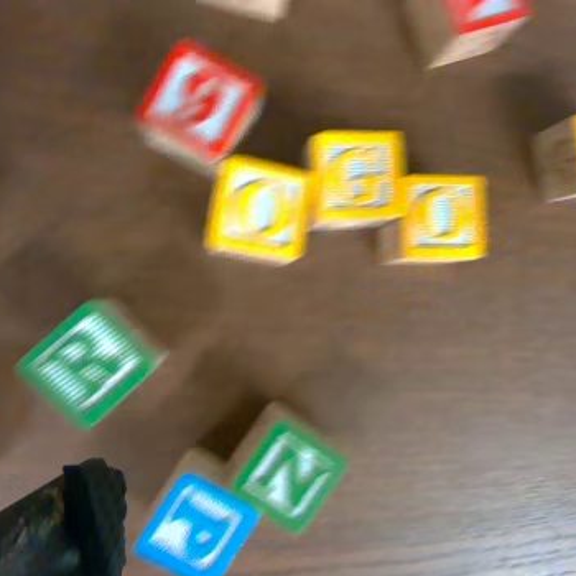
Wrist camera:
- From the wrist camera's view, which side of the green-faced cube at pixel (96, 359) faces away from the gripper: right or left?
= left
- If I put my fingers on the left side of the green-faced cube at pixel (96, 359), from the camera's view, are they between the green-faced cube at pixel (96, 359) and the yellow cube at pixel (257, 219)?
= no
- If the red-faced cube at pixel (201, 104) is the target, is a rightward correction in the camera view the wrong move?
= yes
